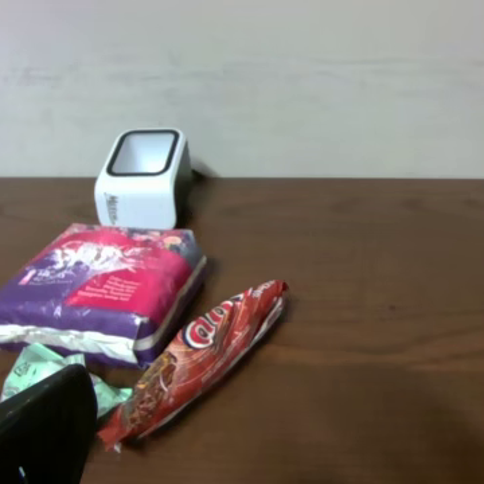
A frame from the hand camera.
The arm's lateral step to align the jaws with the purple-pink pack is 6 inches left.
The separation between the fingertips and the red wrapper measures 9 inches.
For alignment with the green packet, the direction of travel is left.
